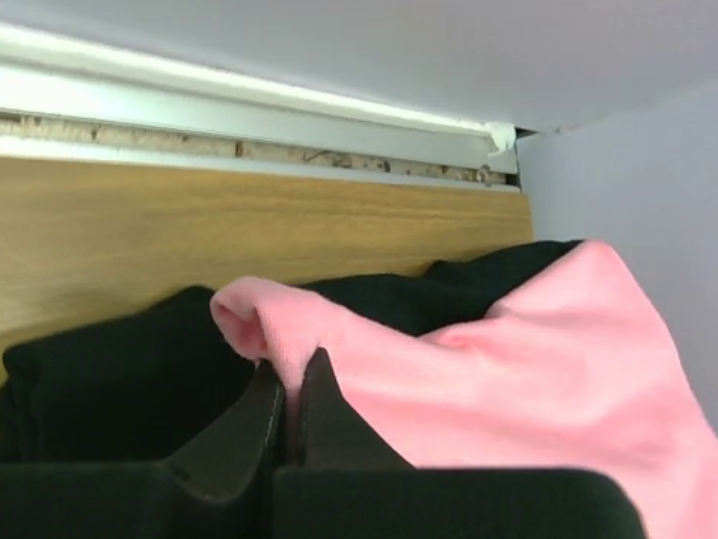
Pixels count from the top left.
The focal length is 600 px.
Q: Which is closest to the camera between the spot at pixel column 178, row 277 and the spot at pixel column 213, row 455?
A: The spot at pixel column 213, row 455 is nearer the lens.
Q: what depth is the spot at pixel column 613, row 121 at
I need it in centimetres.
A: It's roughly 37.1 centimeters from the lens.
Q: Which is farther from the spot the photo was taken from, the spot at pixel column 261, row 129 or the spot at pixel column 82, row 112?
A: The spot at pixel column 261, row 129, it's more distant.
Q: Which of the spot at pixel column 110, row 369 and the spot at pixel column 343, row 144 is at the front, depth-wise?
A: Looks like the spot at pixel column 110, row 369.
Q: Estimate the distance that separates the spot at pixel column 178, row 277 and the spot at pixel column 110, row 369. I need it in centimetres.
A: About 6.1 centimeters.
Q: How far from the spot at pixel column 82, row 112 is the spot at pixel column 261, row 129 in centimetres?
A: Close to 7.8 centimeters.
